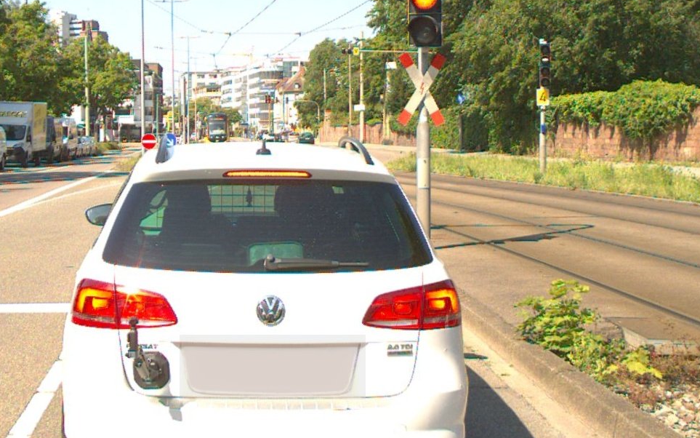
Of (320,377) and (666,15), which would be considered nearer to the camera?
(320,377)

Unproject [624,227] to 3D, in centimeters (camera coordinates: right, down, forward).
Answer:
(375, 9, 1663)

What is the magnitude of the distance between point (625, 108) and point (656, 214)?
2334 cm

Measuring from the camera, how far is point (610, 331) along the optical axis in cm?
839

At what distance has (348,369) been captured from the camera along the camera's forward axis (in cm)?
467

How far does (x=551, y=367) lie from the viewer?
745cm

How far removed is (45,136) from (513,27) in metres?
25.3

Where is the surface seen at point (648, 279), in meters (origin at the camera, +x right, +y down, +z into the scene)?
(2.70, 0.51, 11.05)

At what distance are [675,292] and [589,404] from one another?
3.80m

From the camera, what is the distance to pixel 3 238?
1666 cm

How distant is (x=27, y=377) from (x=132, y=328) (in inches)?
123

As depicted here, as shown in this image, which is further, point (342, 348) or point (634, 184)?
point (634, 184)

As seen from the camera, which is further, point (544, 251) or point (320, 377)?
point (544, 251)

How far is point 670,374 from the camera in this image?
280 inches

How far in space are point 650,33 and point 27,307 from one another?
45.1 meters

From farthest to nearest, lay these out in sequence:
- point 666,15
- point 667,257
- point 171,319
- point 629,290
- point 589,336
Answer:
point 666,15, point 667,257, point 629,290, point 589,336, point 171,319

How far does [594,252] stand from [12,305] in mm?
6395

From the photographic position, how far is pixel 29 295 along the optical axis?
10.8 meters

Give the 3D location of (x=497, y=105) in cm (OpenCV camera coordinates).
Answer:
(691, -507, 5586)

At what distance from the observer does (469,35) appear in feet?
174

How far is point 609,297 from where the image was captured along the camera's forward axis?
32.4ft

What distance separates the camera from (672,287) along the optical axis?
10423 mm

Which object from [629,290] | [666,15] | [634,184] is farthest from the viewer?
[666,15]
